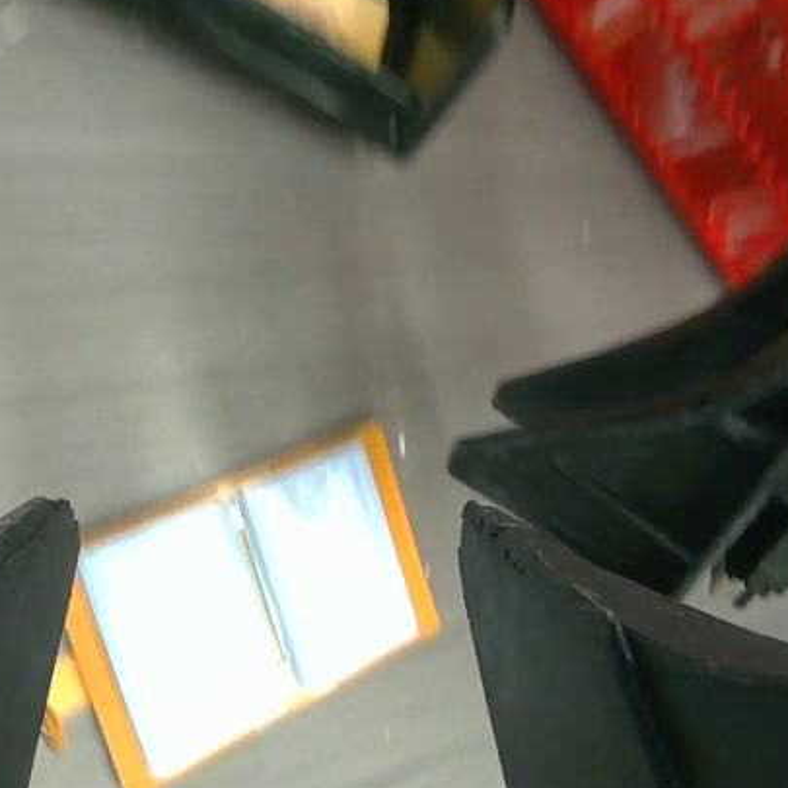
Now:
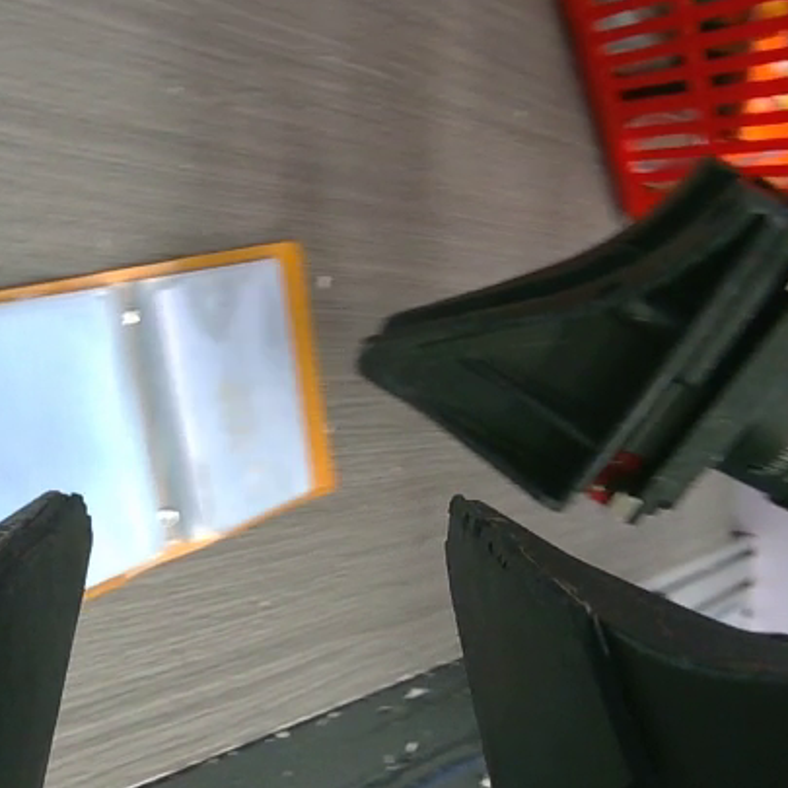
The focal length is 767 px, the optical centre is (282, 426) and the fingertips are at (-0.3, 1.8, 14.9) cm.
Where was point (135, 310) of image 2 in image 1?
[240, 507]
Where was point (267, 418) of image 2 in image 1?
[368, 573]
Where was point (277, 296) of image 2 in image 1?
[364, 469]
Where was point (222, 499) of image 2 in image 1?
[335, 648]
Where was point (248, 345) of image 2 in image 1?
[342, 514]
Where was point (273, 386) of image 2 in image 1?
[371, 545]
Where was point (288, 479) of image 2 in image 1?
[397, 625]
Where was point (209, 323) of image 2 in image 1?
[305, 503]
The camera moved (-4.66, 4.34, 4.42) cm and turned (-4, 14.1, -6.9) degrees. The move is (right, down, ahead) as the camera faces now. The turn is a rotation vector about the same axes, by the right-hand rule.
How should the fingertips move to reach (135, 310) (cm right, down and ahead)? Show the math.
Match in image 1: (240, 507)
Lens distortion: small
Without the rotation = (240, 507) rotated by (4, -14.1, 6.9) degrees = (38, 438)
Shift in y = 438 − 310 = 128 px
Pixels from centre = 438 − 426 = 12 px
Depth = (focal length × move down − pixels from centre × move ahead) ÷ shift = (767 × 4.34 − 12 × 4.42) ÷ 128 = (3328.78 − 53.04) ÷ 128 = 3275.74 ÷ 128 = 25.6 cm
Right of the camera = (x − centre x) × depth ÷ focal length = (135 − 282) × 25.6 ÷ 767 = -4.9 cm
Down from the camera = (y − centre y) × depth ÷ focal length = (310 − 426) × 25.6 ÷ 767 = -3.9 cm
Offset = (right, down, depth) − fingertips = (-4.9, -3.9, 25.6) − (-0.3, 1.8, 14.9) = (-4.6, -5.7, 10.7) cm
Would closing now pinch that exact spot? no
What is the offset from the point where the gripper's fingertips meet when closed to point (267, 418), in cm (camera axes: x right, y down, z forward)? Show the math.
Match in image 1: (368, 573)
Lens distortion: small
Without the rotation = (368, 573) rotated by (4, -14.1, 6.9) degrees = (164, 516)
Shift in x = 164 − 267 = -103 px
Pixels from centre = 164 − 282 = -118 px
Depth = (focal length × move right − pixels from centre × move ahead) ÷ shift = (767 × (-4.66) − (-118) × 4.42) ÷ (-103) = (-3574.22 − (-521.56)) ÷ (-103) = -3052.66 ÷ (-103) = 29.6 cm
Right of the camera = (x − centre x) × depth ÷ focal length = (267 − 282) × 29.6 ÷ 767 = -0.6 cm
Down from the camera = (y − centre y) × depth ÷ focal length = (418 − 426) × 29.6 ÷ 767 = -0.3 cm
Offset = (right, down, depth) − fingertips = (-0.6, -0.3, 29.6) − (-0.3, 1.8, 14.9) = (-0.3, -2.1, 14.7) cm
Would closing now pinch that exact spot? no
